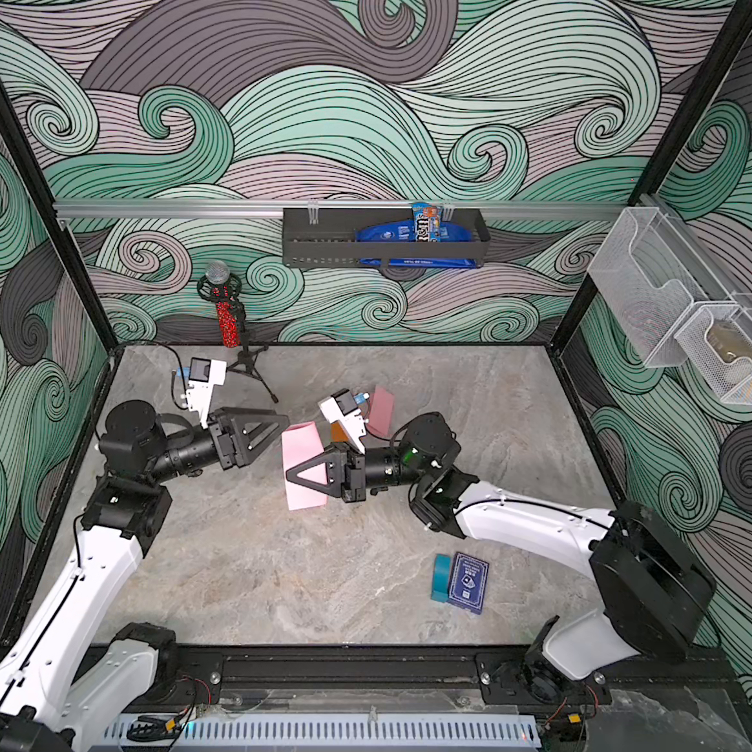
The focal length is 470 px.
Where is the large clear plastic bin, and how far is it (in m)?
(648, 280), 0.801 m
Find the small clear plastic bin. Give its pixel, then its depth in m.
(732, 355), 0.671 m
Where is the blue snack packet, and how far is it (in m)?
(427, 226), 0.917 m
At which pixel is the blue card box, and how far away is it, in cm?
(470, 574), 83.9 cm
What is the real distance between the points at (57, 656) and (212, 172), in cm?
84.0
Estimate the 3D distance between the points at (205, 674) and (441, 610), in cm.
40.6
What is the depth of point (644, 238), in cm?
92.4
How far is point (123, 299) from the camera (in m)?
1.174
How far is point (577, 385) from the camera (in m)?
1.200
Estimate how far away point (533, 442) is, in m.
1.048
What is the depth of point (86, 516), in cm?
53.2
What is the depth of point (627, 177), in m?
0.938
